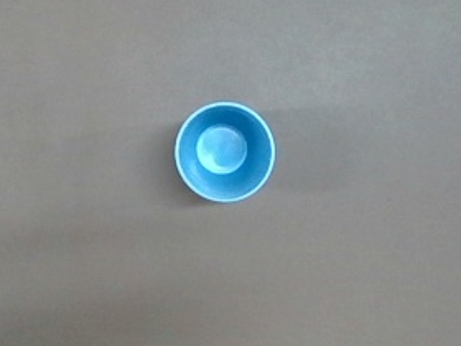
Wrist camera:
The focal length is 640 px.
Q1. check: width of the cup located at column 226, row 152 < 19cm? (Y/N)
A1. Y

Q2. Tell me the distance from the camera to the cup located at column 226, row 152. Give it in centimetres. Just the number.
A2. 59.1

